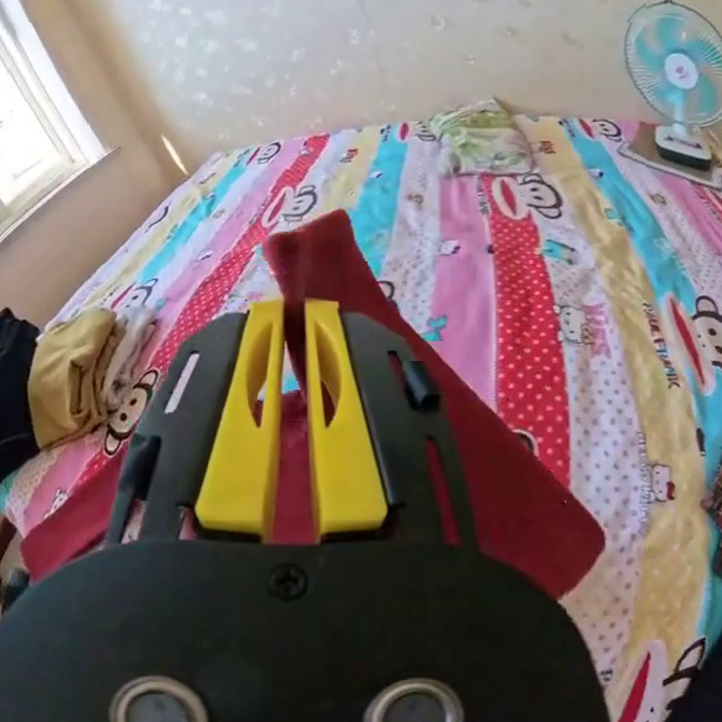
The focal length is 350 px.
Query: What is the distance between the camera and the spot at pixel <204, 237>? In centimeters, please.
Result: roughly 91.1 cm
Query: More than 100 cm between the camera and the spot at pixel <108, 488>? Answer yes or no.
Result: no
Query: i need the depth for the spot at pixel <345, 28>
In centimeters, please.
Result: roughly 83.6 cm
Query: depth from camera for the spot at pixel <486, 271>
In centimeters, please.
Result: roughly 61.0 cm
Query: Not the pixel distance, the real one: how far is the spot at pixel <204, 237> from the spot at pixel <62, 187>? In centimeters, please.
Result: roughly 90.2 cm
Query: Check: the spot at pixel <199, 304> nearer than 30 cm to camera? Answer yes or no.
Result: no
